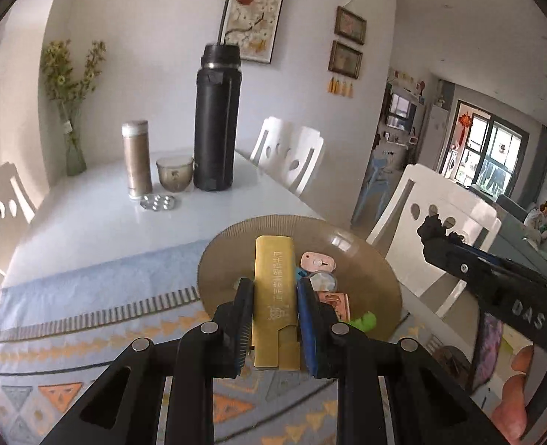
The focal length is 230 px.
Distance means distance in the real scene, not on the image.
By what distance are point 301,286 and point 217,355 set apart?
0.055 meters

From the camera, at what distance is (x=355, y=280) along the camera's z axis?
339 mm

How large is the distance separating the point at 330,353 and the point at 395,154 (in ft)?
14.737

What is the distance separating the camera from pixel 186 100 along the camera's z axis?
2.570 feet

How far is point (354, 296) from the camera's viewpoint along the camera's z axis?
0.321 metres

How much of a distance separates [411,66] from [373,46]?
328.4 centimetres

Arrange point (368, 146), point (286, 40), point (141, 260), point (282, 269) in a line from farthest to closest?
1. point (368, 146)
2. point (286, 40)
3. point (141, 260)
4. point (282, 269)

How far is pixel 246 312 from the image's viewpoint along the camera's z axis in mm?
96

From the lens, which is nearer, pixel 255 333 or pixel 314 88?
pixel 255 333

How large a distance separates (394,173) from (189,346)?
4502mm

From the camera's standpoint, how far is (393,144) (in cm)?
358.7

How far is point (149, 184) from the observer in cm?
52.5

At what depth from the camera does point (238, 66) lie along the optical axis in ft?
1.499

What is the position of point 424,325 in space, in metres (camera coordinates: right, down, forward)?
(0.250, 0.169, 0.291)

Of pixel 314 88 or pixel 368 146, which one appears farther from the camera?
pixel 368 146

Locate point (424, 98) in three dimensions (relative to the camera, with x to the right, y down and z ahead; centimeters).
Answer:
(321.5, -265.7, 355.3)

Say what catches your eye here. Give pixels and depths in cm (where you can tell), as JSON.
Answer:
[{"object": "blister pack", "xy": [158, 202], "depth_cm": 50.4}, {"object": "bronze tumbler", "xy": [136, 159], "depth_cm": 46.7}, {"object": "flat gold bar", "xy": [276, 275], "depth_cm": 12.1}, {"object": "tall black flask", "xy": [216, 126], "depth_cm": 49.1}, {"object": "gold ribbed bowl", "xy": [220, 260], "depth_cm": 30.2}, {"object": "small glass bowl", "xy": [174, 172]}]

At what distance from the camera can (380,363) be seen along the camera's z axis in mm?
65
